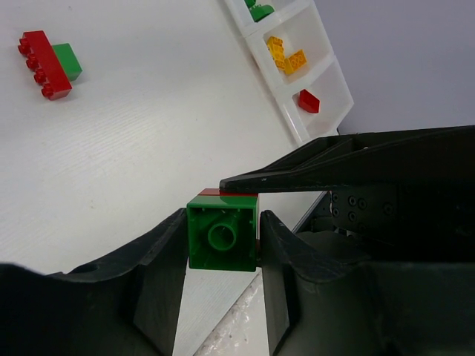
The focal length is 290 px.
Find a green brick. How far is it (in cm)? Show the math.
Position in the image: (221, 222)
Edge pixels: (220, 269), (222, 197)
Span in the image = √((222 − 220)² + (269 − 197)²) = 72 px
Real span ≈ 3.4 cm
Distance from the camera = focal length × real span ÷ span in the image = 290 × 3.4 ÷ 72 = 13.7 cm
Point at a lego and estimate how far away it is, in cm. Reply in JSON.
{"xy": [35, 47], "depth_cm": 29.3}
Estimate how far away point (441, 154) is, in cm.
11.0
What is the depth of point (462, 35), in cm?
54.9
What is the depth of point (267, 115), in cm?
57.1
